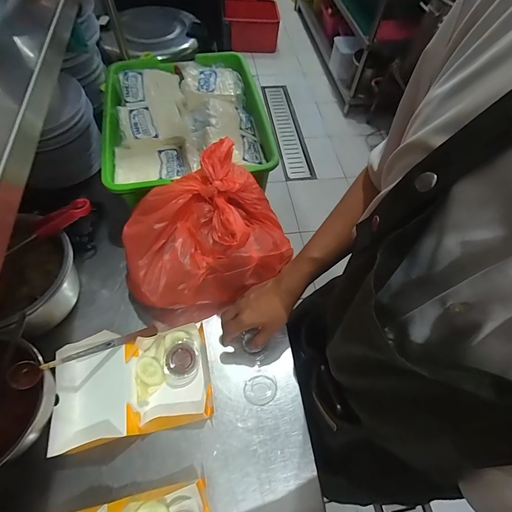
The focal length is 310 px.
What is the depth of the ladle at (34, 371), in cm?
51.2
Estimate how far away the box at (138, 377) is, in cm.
52.5
